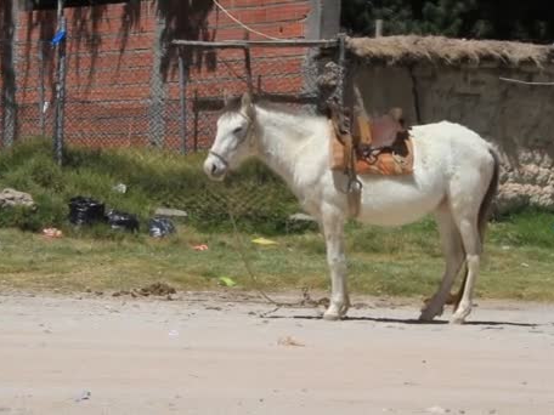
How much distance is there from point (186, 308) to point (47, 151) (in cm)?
776

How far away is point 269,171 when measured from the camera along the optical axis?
2072cm

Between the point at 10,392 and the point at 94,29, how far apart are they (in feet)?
56.0

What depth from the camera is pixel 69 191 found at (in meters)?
20.1

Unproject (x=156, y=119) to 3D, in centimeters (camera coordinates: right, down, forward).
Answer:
(-192, -140, 2309)

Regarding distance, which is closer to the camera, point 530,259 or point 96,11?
point 530,259

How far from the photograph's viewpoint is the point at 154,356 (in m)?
9.91

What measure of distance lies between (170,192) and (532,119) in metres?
5.46

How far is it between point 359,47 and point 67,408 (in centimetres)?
1306

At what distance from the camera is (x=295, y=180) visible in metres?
13.8

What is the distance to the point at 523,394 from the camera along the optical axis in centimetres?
902

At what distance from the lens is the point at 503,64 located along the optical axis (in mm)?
21073

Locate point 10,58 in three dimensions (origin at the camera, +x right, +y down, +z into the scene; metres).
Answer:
(-4.83, -2.69, 26.30)

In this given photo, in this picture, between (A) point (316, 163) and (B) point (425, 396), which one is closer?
(B) point (425, 396)

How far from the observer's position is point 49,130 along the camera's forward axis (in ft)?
78.7

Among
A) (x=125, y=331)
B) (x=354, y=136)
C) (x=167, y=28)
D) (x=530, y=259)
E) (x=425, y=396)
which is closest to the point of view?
(x=425, y=396)

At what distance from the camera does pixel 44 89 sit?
24938 millimetres

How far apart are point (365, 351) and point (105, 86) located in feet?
48.2

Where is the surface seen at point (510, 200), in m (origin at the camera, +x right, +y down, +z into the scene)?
(3.41, -0.10, 21.31)

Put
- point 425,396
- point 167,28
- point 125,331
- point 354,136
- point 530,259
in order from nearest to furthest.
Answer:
1. point 425,396
2. point 125,331
3. point 354,136
4. point 530,259
5. point 167,28

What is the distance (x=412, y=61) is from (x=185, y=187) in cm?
369

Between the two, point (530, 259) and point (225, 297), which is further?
point (530, 259)

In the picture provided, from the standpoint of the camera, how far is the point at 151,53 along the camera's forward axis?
935 inches
